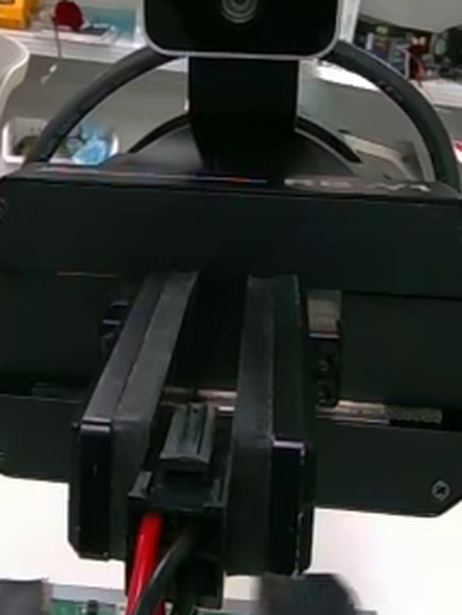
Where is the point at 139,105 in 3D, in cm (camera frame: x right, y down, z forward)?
(-31.9, -71.3, 292.3)

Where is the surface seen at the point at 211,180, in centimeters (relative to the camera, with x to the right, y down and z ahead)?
(-0.4, -2.6, 17.5)

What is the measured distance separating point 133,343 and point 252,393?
0.076 feet

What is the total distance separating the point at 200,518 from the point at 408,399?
3.32 inches

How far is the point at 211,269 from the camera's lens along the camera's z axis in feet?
0.566

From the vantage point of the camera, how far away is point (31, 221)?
0.169 m

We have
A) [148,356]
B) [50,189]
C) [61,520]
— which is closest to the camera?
[148,356]

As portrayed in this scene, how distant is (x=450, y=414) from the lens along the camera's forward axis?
0.179 metres

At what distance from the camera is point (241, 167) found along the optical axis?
7.70 inches

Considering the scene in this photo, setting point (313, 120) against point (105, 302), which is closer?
point (105, 302)

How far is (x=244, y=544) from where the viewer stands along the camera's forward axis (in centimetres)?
11.0

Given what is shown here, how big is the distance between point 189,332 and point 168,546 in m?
0.053

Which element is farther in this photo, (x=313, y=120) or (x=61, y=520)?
(x=61, y=520)

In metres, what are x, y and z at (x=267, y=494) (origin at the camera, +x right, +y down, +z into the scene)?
(0.004, 0.023, 0.109)

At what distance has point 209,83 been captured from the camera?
0.204 metres

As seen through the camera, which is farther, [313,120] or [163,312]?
[313,120]

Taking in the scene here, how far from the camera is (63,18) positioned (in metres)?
2.541

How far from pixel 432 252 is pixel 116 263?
63 mm

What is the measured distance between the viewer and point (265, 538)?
0.359ft

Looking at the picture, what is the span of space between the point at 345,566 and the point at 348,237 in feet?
1.881

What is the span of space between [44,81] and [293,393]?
2784mm

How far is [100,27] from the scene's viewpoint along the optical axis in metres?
2.622

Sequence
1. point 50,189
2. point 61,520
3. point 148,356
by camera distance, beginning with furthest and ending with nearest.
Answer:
point 61,520, point 50,189, point 148,356
